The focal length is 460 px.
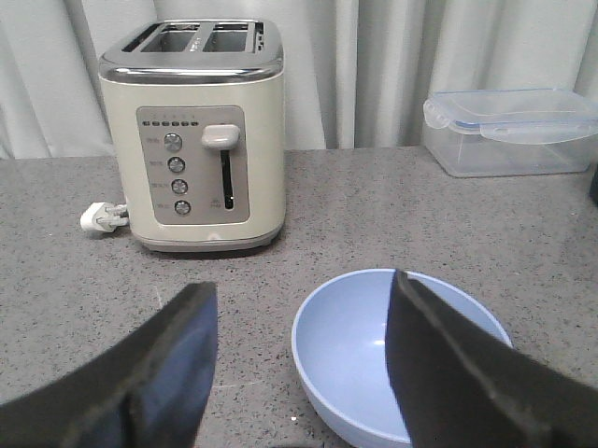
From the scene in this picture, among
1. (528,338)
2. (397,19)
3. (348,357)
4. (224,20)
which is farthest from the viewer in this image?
(397,19)

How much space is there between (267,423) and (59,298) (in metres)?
0.22

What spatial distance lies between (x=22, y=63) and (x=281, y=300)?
0.45 m

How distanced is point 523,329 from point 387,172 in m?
0.28

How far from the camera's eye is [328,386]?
30.8 cm

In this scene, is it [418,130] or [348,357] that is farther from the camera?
[418,130]

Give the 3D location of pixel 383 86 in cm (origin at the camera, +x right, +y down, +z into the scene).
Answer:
(11.8, -16.5, 64.9)

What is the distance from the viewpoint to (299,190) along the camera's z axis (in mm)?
557

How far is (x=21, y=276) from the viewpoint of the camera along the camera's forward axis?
0.42 m

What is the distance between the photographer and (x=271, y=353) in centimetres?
34.5

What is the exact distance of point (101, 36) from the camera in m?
0.56

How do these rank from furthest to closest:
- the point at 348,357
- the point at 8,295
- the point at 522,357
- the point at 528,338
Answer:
the point at 8,295 > the point at 528,338 > the point at 348,357 > the point at 522,357

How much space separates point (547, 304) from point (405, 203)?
0.616ft

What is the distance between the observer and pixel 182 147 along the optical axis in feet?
1.22

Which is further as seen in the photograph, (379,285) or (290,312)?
(290,312)

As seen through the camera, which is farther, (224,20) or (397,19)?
(397,19)

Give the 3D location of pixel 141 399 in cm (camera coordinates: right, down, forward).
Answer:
(-2.5, 3.1, 7.2)

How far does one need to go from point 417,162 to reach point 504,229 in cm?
17.1

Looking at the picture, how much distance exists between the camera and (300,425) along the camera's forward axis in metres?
0.30

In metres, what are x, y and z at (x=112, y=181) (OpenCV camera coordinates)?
(-0.234, -0.027, 0.576)

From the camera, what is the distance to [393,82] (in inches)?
25.21

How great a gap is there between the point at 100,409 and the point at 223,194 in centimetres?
33.8

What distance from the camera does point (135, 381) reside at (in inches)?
2.82
